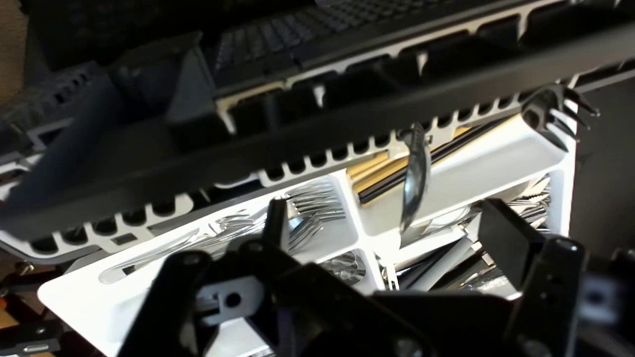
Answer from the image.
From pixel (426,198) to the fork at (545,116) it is 7.3in.
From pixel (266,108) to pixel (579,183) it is 19.5in.
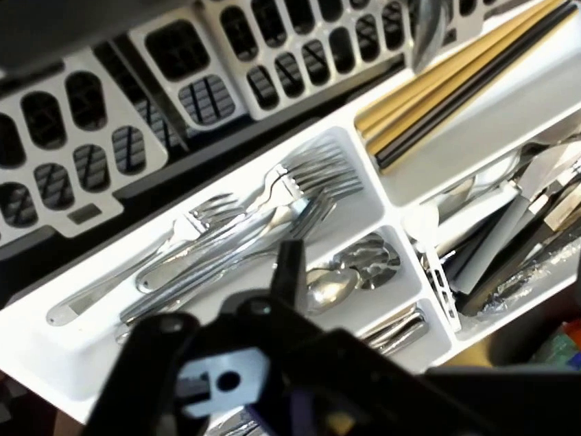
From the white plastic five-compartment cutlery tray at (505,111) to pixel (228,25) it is 10.9in.
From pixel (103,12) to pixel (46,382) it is 13.8in.
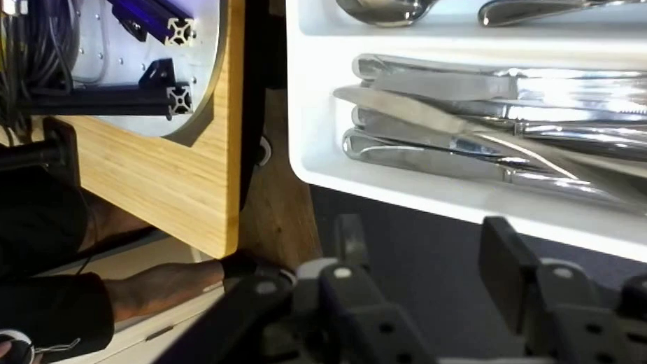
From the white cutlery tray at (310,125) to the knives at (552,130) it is 6.3in.
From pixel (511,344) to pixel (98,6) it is 19.8in.
